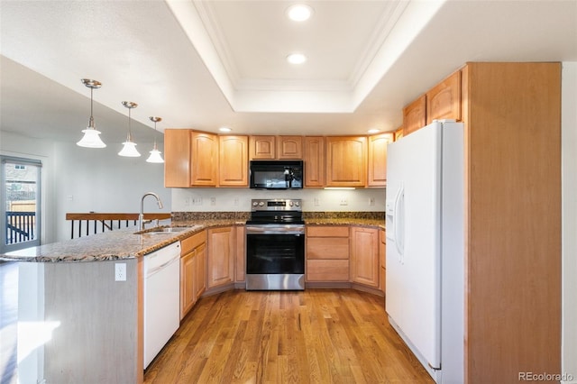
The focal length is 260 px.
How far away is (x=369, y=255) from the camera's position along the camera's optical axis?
3307 millimetres

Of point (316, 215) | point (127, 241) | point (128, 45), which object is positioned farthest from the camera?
point (316, 215)

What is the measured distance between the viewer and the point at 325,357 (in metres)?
2.01

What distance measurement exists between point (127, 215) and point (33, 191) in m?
2.56

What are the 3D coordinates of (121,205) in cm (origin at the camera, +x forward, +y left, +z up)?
(590, 378, -30)

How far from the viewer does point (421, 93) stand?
2225 millimetres

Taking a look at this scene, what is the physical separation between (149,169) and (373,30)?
5.57 m

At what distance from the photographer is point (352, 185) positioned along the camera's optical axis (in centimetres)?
375

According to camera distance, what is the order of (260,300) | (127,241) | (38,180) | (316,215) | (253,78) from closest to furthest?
(127,241), (253,78), (260,300), (316,215), (38,180)

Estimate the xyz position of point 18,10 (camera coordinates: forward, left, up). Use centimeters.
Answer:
(126, 131, 88)

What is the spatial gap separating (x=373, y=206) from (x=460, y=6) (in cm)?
312

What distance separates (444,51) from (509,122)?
2.07 feet

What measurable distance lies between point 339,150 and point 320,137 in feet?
1.07

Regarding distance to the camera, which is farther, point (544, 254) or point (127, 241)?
point (127, 241)

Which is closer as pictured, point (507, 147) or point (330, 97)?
point (507, 147)

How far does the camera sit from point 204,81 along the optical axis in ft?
6.56

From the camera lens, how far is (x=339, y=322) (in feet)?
8.44

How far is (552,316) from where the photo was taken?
1644mm

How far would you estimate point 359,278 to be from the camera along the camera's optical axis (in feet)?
11.1

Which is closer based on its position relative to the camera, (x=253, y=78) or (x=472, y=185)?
(x=472, y=185)

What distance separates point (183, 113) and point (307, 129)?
151 centimetres

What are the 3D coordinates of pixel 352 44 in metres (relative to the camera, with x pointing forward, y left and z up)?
(1.99, -0.49, 1.13)

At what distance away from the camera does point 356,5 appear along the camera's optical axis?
158cm
